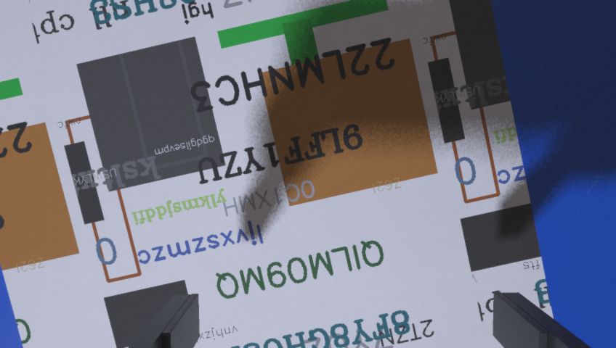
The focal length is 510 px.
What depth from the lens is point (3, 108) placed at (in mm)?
201

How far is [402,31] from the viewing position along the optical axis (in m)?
0.197

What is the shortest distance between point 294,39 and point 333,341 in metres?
0.120

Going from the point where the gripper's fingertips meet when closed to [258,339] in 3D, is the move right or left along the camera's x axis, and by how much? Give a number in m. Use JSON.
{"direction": "left", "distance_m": 0.032}

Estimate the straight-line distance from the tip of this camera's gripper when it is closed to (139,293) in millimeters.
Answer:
92

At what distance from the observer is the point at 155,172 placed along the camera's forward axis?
0.663 ft

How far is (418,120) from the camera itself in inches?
7.86

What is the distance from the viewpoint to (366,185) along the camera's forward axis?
20.2 centimetres

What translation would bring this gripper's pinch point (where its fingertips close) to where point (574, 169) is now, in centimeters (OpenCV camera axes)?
(9.3, -4.5, 4.3)

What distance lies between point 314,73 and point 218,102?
1.53 inches

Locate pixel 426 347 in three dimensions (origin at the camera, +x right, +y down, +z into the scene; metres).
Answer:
(0.047, 0.070, 0.206)

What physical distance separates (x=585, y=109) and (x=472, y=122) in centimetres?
4.4

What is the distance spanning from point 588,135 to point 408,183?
72 millimetres

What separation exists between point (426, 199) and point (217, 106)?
0.292ft

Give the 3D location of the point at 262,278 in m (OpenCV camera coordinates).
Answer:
(-0.018, 0.042, 0.205)

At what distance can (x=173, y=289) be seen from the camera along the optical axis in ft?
0.674

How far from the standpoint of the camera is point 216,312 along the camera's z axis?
0.206 meters

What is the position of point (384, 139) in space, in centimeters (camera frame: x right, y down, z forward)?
(3.0, -1.3, 20.0)

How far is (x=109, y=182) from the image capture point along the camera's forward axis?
0.664 feet

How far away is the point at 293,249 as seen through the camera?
0.204m

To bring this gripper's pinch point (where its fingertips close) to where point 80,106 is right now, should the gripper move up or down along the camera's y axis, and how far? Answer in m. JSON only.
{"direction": "up", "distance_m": 0.069}

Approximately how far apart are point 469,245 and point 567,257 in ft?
0.128
